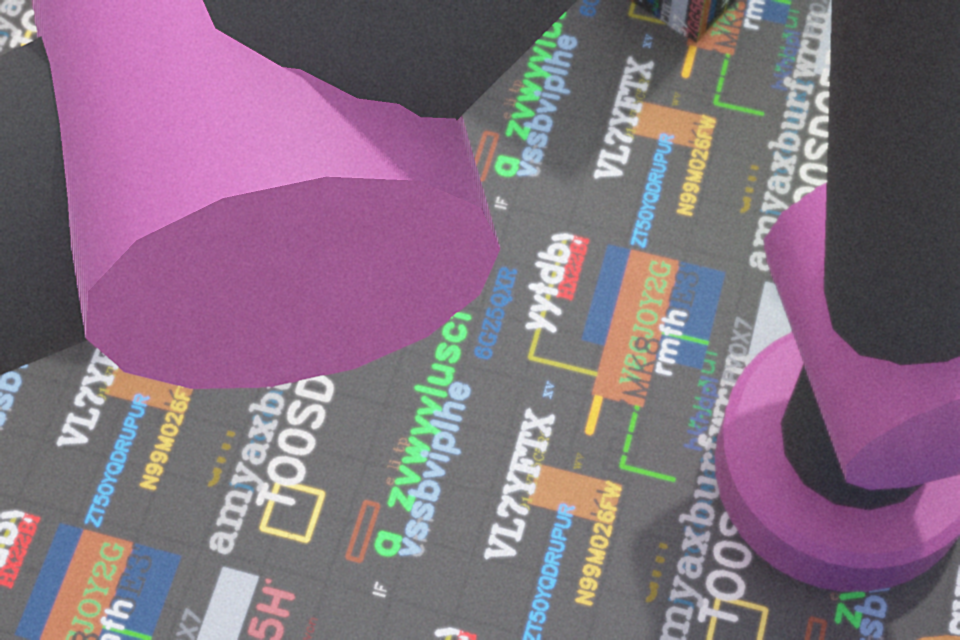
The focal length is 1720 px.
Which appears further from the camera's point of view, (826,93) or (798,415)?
(826,93)

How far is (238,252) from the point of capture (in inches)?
10.96

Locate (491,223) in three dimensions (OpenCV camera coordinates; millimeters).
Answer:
(2, -17, 297)

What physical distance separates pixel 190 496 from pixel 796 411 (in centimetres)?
22.4

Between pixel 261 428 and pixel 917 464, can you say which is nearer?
pixel 917 464

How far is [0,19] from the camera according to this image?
28.81 inches

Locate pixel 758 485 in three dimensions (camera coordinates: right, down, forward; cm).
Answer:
(9.7, 5.8, 59.9)

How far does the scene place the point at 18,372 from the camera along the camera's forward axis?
659mm

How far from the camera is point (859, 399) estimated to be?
495 mm

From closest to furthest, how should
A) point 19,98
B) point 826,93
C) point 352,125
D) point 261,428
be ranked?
point 352,125
point 19,98
point 261,428
point 826,93

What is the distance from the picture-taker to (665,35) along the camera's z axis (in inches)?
28.57

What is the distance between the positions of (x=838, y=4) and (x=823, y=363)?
170 mm

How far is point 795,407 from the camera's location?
58.0 cm

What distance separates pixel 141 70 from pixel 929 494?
395mm

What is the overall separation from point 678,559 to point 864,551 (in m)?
0.070

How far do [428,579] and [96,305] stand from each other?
0.355 metres

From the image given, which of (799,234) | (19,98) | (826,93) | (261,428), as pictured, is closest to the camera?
(19,98)

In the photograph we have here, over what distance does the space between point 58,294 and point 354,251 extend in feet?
0.190

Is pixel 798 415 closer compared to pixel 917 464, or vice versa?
pixel 917 464

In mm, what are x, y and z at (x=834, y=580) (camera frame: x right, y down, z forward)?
(125, 92, 605)

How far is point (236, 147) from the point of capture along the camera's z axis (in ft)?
0.875

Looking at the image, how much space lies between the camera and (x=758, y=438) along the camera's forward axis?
0.607m

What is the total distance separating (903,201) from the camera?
15.80 inches
